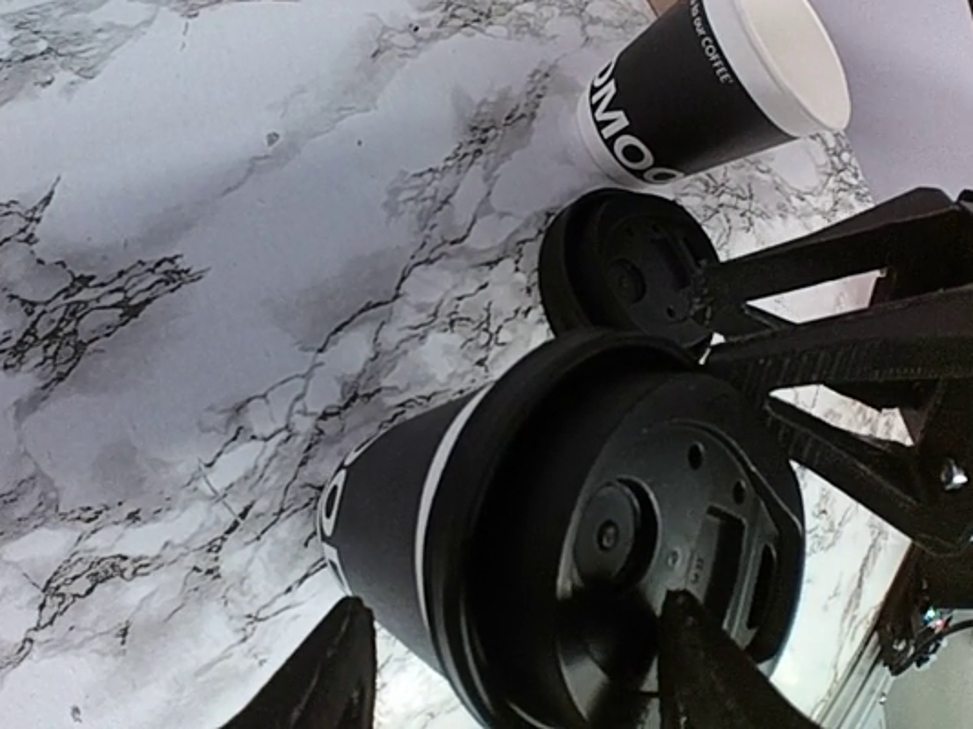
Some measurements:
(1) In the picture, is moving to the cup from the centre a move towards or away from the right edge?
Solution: towards
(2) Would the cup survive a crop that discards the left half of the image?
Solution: yes
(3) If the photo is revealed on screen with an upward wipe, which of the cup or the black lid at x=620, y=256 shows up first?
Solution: the black lid
